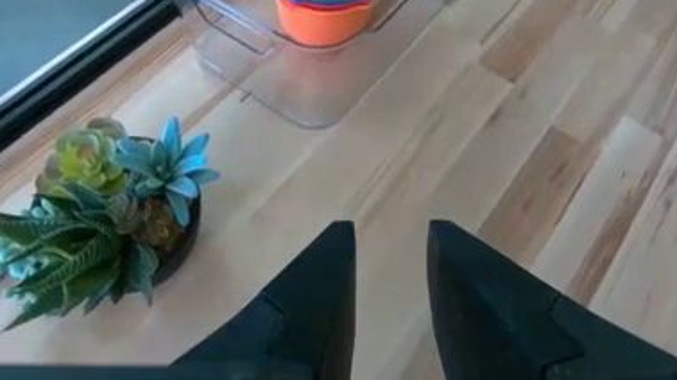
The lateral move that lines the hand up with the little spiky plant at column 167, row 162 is 0.113 m to the left.
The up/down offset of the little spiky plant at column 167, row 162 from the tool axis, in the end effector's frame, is 0.067 m down.
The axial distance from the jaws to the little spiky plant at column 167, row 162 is 0.217 m.
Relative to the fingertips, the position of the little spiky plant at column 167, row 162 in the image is higher.
